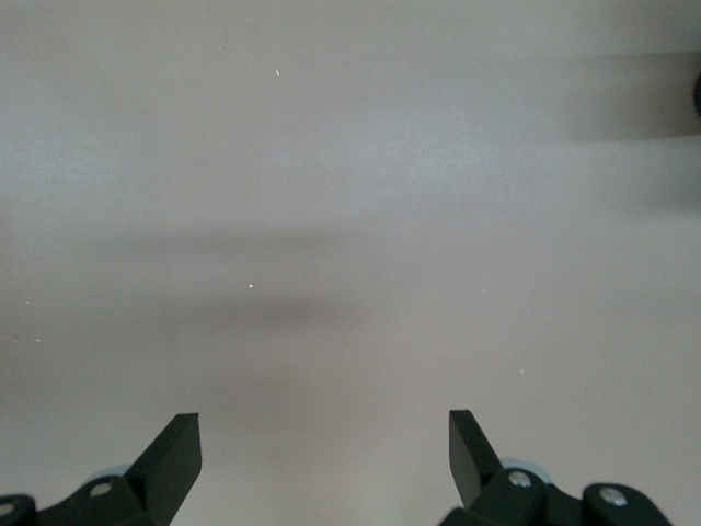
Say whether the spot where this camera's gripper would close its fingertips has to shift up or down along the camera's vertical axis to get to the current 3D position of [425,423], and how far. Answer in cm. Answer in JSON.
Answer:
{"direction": "down", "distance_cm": 16.6}

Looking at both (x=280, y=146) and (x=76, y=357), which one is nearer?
(x=280, y=146)

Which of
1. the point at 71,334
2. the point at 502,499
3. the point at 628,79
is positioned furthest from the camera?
the point at 71,334

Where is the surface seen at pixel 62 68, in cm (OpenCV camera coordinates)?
(-36.6, -24.7, 52.9)

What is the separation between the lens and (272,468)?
2.028 ft

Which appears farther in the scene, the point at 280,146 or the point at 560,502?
the point at 280,146

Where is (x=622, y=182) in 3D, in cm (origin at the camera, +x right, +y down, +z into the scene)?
(34.4, -10.5, 53.7)

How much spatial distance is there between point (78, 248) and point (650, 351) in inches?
31.10

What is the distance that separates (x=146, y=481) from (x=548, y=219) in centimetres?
54.5

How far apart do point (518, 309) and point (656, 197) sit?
224mm

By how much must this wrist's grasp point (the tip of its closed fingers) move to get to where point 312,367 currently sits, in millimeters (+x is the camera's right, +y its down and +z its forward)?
(-46, 83, 426)

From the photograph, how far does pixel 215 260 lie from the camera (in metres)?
0.567

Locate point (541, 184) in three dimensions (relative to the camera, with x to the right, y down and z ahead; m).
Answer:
(0.241, -0.102, 0.540)

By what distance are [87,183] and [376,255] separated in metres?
0.392

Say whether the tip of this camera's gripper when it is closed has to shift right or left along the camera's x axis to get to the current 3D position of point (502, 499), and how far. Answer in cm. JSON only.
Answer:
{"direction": "right", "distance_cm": 4.5}

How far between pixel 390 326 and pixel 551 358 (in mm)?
227

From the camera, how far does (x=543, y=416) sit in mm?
594

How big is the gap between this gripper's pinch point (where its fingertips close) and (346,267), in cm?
40.4

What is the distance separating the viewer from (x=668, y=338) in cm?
57.1

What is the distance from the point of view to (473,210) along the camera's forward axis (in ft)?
1.797

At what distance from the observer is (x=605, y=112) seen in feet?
1.716

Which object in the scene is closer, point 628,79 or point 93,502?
point 93,502

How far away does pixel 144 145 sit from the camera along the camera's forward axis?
0.543 m

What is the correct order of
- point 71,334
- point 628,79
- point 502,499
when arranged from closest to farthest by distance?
point 502,499
point 628,79
point 71,334

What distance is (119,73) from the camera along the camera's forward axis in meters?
0.529

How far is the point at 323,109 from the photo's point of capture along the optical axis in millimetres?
531

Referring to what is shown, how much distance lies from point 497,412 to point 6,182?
0.735m
